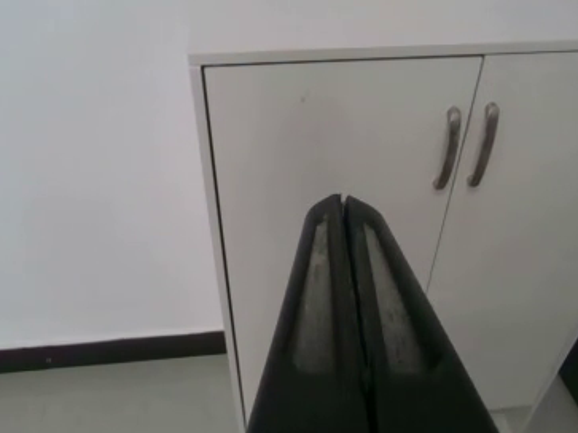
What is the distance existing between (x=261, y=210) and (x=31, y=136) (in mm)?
400

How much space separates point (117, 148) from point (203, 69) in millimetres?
377

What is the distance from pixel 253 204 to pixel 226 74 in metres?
0.125

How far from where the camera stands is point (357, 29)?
0.429 meters

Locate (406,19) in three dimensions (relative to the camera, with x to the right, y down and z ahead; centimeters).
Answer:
(10.1, -16.8, 44.8)

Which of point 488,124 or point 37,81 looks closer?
point 488,124

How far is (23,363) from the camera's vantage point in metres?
0.965

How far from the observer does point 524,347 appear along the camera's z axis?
694 mm

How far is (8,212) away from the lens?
30.30 inches

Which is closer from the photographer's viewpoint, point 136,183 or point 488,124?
point 488,124

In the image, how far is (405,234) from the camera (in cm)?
52.9

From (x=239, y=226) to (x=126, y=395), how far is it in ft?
2.011

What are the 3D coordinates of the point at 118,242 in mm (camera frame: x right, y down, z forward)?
(-268, 42, 824)

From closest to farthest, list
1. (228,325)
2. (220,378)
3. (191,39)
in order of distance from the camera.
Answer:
(191,39) → (228,325) → (220,378)

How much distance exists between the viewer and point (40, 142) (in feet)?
2.321

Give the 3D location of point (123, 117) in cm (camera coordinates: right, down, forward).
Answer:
(-21.8, -13.1, 69.5)

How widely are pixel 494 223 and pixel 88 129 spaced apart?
0.522m

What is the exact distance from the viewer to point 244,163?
1.448 ft

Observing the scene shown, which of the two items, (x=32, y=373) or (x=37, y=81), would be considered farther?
(x=32, y=373)

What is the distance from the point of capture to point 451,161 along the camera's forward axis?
18.38 inches

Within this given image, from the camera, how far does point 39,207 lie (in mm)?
769

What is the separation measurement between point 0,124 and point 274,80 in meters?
0.461

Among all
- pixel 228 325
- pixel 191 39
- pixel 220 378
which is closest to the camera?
pixel 191 39
